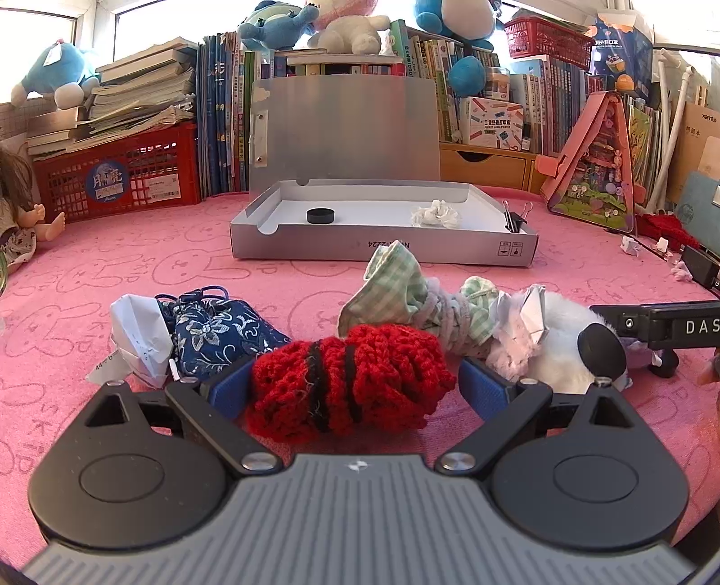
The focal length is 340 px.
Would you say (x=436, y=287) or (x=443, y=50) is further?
(x=443, y=50)

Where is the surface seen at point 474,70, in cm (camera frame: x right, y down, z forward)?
(20.7, -38.6, 49.8)

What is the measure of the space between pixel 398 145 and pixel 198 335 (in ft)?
1.55

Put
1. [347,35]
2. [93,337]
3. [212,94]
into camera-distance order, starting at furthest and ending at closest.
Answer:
[347,35], [212,94], [93,337]

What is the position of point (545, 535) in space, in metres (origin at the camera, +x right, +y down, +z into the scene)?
(0.030, 0.040, 0.036)

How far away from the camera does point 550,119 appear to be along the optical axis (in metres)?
0.57

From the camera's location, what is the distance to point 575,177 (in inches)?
18.85

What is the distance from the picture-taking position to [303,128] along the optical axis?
506mm

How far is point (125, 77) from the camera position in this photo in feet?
1.26

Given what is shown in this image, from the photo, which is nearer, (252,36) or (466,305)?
(466,305)

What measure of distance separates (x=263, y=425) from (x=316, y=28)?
71.8 cm

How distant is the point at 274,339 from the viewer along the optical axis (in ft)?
0.58

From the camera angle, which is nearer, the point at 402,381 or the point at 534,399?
the point at 534,399

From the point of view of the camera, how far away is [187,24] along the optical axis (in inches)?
21.49

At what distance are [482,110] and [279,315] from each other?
54.4 centimetres

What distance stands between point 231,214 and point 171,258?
15.5 cm

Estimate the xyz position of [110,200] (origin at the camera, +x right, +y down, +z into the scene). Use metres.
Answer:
(-0.458, -0.153, 0.481)

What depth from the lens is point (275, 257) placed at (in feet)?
1.00

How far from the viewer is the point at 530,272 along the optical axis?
12.09 inches

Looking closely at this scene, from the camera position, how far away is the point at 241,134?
508mm

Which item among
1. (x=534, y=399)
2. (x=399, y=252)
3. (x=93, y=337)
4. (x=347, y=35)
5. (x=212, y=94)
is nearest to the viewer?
(x=534, y=399)

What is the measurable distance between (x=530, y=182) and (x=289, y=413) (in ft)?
2.16

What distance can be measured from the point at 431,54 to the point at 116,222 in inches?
25.56
